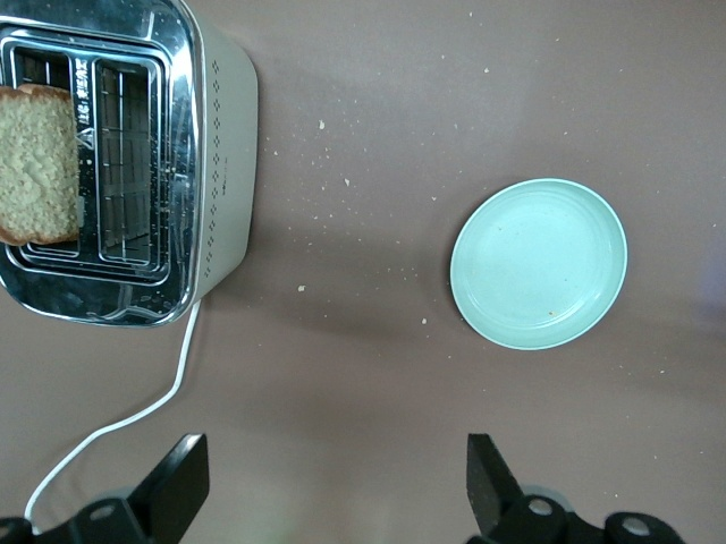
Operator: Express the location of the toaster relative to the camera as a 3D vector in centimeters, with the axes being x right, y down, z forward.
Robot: (-13.5, -12.4, 28.9)
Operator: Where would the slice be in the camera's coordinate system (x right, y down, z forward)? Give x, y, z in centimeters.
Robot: (-22.0, -8.4, 29.3)
